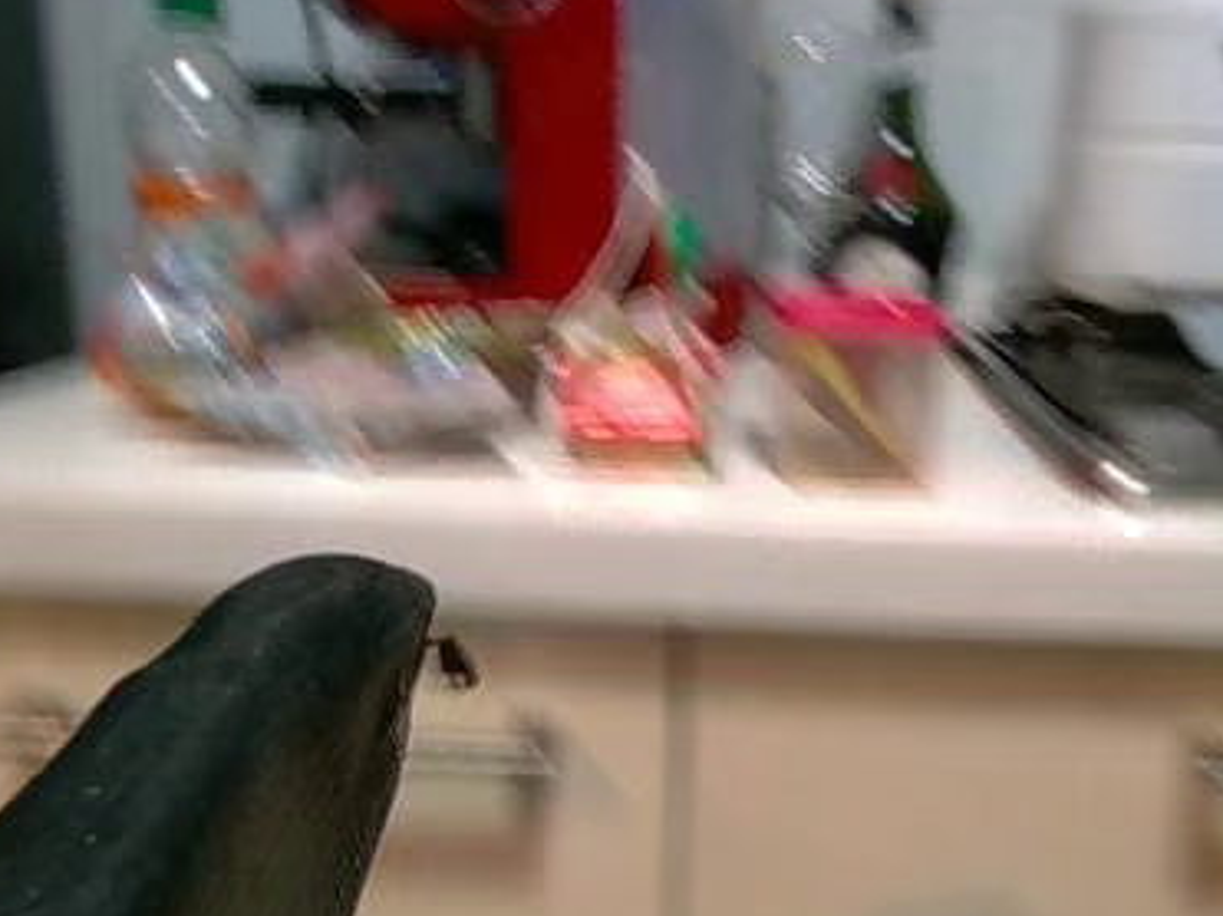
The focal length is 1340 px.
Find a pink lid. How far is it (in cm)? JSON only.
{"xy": [825, 314], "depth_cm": 50.8}
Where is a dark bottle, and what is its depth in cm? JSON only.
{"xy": [898, 205], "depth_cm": 85.5}
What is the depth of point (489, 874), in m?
0.523
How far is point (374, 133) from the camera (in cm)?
87.1
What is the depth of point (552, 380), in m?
0.527
